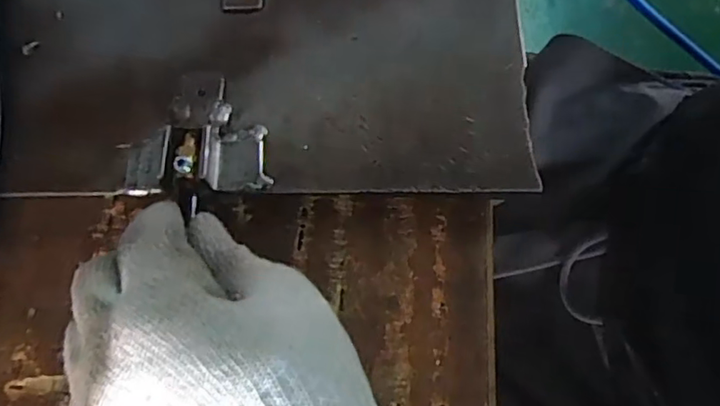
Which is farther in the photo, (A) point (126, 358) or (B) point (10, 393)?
(B) point (10, 393)

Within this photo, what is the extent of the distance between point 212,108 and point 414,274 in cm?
12.9

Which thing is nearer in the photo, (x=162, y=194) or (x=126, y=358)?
(x=126, y=358)

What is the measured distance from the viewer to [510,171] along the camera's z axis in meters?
0.273

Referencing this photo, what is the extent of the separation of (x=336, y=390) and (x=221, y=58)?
18.2cm

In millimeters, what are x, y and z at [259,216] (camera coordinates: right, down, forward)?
(-50, 7, 286)

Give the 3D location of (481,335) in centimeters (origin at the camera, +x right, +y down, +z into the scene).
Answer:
(5.6, 6.1, 26.3)

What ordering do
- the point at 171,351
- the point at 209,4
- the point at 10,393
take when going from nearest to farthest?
the point at 171,351 → the point at 10,393 → the point at 209,4

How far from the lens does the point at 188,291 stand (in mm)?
196

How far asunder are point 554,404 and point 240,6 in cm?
35.6

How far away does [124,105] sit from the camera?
291mm

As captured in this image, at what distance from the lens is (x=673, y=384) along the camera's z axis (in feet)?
1.078

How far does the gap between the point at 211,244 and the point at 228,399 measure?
81mm

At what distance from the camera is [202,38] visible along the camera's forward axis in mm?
300

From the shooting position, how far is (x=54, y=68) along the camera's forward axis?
297 millimetres

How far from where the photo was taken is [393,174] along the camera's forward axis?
0.896ft

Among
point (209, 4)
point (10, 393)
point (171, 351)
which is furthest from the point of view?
point (209, 4)

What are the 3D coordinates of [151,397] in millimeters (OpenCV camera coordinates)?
(-67, 62, 184)

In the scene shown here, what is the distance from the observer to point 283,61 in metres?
0.297

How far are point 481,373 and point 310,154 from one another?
130 millimetres

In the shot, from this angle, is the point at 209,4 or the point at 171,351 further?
the point at 209,4

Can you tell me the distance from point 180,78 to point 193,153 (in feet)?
0.162

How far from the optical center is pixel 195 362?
0.183 metres
